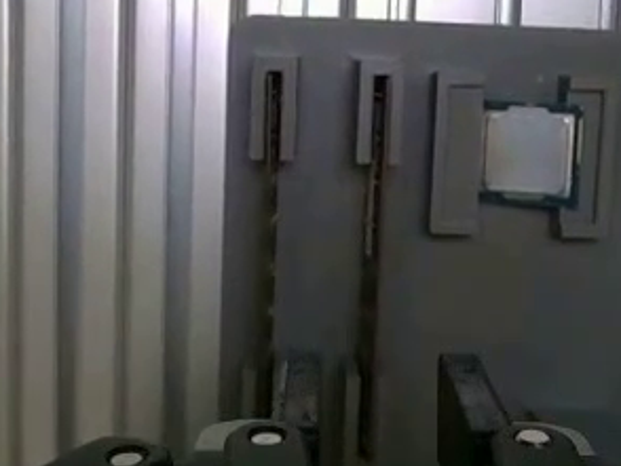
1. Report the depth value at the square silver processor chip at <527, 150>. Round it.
Close to 29 centimeters.
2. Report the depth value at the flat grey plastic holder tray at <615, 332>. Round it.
Close to 32 centimeters.
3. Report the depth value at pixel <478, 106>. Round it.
Close to 29 centimeters.
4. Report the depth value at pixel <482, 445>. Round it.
Close to 12 centimeters.
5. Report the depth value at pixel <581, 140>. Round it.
Close to 29 centimeters.
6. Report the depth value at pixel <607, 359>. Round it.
Close to 32 centimeters.
